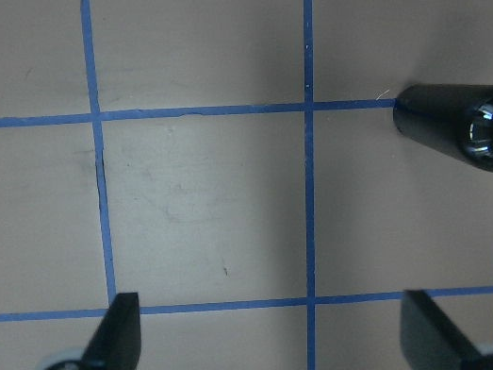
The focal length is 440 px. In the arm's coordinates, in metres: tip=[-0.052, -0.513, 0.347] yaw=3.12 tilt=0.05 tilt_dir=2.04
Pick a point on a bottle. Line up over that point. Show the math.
Bottle: pixel (479, 125)
Spot straight below the gripper: (237, 150)
Gap right in the picture ≈ 0.186 m
Gap up in the picture ≈ 0.043 m
Picture right, in the arm's axes = (cos(yaw), sin(yaw)) = (cos(3.12), sin(3.12)) = (-1.000, 0.022)
Picture up, in the arm's axes = (-sin(yaw), cos(yaw)) = (-0.022, -1.000)
Move = gap right × picture right + gap up × picture up = 0.186 × (-1.000, 0.022) + 0.043 × (-0.022, -1.000) = (-0.187, -0.039) m
Target = tip + move = (-0.052, -0.513) + (-0.187, -0.039) = (-0.239, -0.552) m
Distance to move = √((-0.187)² + (-0.039)²) = 0.191 m
Lined up to begin with (within 0.02 m)? 0.191 ≥ 0.02, so no
